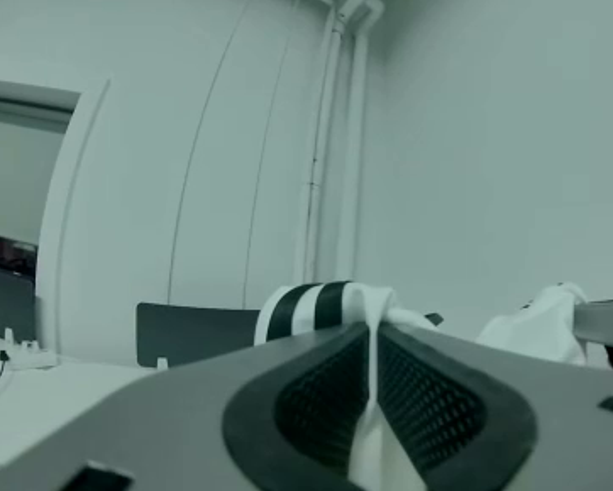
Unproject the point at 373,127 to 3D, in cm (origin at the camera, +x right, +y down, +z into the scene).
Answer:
(37.6, -69.6, 136.3)

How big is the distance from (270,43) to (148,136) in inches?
31.38

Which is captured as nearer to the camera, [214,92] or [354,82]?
[214,92]

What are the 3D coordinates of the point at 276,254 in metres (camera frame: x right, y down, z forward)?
(-0.132, 0.042, 1.172)

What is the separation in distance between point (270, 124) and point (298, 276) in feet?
2.381

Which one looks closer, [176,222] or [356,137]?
[176,222]

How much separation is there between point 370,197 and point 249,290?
76.6 cm

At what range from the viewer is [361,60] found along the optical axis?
4.236ft

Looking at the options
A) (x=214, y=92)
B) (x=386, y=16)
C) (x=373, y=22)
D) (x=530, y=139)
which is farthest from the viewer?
(x=386, y=16)

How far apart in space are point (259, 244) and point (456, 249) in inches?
32.44

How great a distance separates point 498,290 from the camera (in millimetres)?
706

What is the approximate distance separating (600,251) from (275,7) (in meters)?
1.912

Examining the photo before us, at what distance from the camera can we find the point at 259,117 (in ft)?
3.764

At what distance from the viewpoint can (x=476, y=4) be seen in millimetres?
694

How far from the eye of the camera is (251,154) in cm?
113.8

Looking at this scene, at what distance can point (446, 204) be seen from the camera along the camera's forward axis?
0.943 m

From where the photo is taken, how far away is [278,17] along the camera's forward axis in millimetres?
1162

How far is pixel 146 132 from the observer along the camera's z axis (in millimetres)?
983

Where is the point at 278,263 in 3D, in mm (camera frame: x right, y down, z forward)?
(-125, 80, 1176)

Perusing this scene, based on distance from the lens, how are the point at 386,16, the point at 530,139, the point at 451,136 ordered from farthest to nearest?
the point at 386,16 → the point at 451,136 → the point at 530,139

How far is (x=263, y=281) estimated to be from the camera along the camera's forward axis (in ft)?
3.781

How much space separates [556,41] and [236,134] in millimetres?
1355

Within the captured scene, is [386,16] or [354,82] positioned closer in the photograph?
[354,82]
